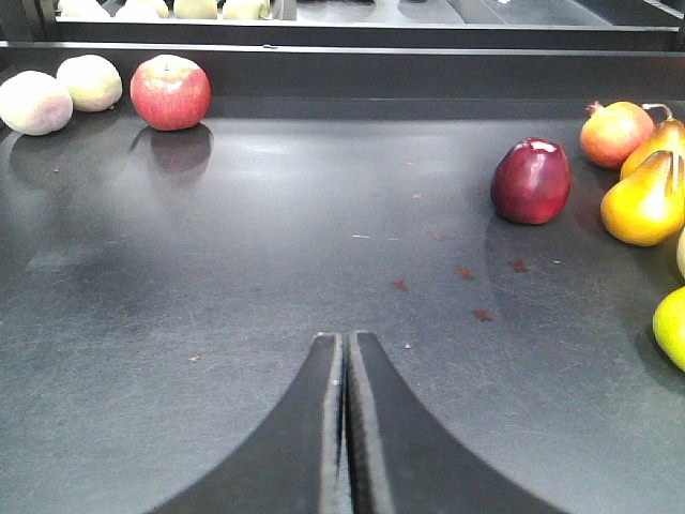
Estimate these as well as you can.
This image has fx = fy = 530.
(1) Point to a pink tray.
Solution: can't see any pink tray
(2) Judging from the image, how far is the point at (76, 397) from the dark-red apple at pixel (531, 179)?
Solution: approx. 43.5 centimetres
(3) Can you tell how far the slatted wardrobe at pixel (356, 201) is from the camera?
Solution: no slatted wardrobe in view
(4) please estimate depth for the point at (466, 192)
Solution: approx. 61.7 centimetres
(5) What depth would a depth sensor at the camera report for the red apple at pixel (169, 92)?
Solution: approx. 67.1 centimetres
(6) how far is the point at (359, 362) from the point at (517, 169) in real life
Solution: approx. 46.9 centimetres
